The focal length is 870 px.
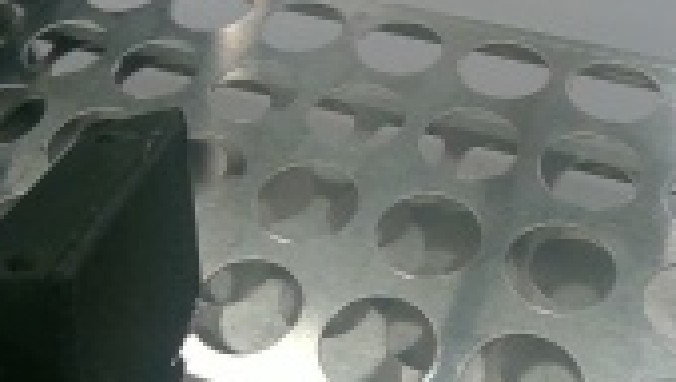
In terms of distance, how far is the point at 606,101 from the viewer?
0.18 meters

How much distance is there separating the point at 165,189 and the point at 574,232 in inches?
3.20

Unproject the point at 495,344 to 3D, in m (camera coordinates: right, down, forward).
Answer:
(0.025, 0.024, 0.136)

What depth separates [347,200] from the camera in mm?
160

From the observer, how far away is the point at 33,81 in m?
0.19

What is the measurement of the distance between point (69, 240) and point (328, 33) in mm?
131

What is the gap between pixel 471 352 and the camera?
0.442 feet

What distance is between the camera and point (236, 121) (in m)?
0.17

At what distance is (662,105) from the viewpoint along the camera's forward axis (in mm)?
166

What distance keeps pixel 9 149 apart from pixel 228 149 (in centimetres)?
4.3

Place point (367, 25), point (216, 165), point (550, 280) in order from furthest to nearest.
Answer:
point (367, 25) > point (216, 165) > point (550, 280)

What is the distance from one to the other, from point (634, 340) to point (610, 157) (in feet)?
0.13

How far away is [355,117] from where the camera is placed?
17.3 cm

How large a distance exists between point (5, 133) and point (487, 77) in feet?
0.33

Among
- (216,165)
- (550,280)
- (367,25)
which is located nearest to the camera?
(550,280)

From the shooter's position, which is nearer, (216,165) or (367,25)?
(216,165)

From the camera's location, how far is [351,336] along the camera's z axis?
14.2 cm

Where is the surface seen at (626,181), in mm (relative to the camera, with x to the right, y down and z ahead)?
(54, -2, 156)

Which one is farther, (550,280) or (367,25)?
(367,25)

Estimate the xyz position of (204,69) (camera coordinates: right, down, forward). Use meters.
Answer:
(-0.028, -0.026, 0.186)

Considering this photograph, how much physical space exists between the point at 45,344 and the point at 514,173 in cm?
10.4

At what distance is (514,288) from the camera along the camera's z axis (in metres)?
0.14

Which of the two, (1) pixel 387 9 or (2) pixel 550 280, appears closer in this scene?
(2) pixel 550 280
